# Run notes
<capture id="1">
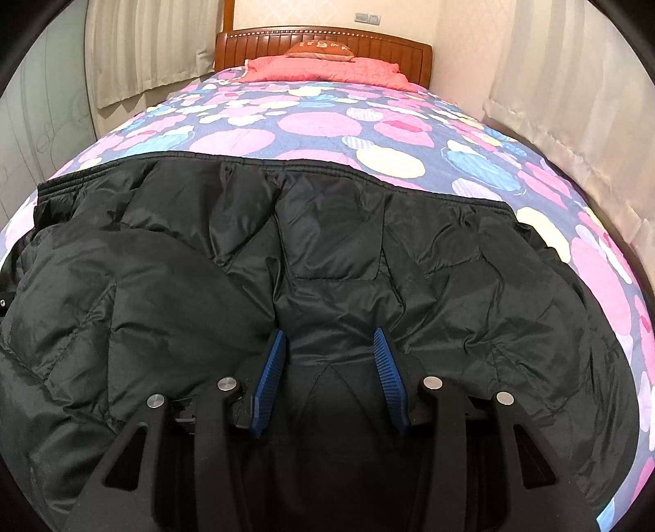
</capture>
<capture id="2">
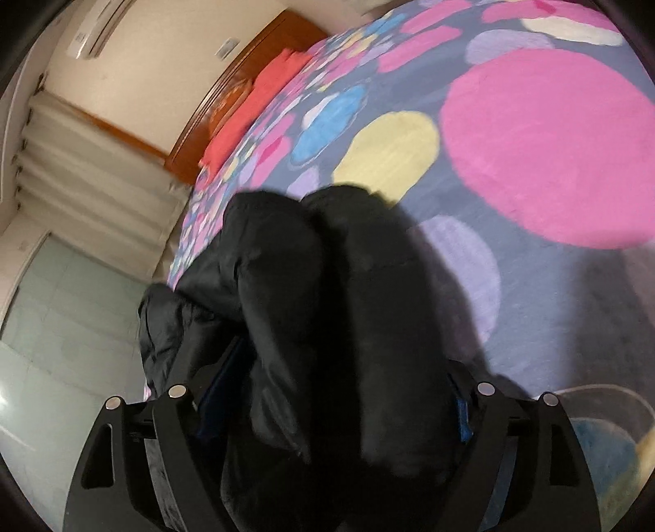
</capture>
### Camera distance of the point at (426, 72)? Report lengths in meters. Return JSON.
{"estimate_m": 0.165}

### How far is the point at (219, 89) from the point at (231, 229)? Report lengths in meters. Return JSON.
{"estimate_m": 1.765}

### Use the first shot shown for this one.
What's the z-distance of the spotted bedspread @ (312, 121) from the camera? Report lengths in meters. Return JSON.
{"estimate_m": 0.400}

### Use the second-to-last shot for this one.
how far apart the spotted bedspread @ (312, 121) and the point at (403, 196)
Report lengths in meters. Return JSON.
{"estimate_m": 0.327}

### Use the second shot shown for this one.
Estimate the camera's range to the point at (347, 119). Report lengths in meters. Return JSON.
{"estimate_m": 0.240}

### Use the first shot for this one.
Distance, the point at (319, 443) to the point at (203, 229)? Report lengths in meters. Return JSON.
{"estimate_m": 0.138}

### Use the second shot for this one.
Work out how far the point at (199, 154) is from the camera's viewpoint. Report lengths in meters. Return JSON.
{"estimate_m": 1.477}

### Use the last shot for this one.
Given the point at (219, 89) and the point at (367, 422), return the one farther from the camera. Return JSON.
{"estimate": "point at (219, 89)"}

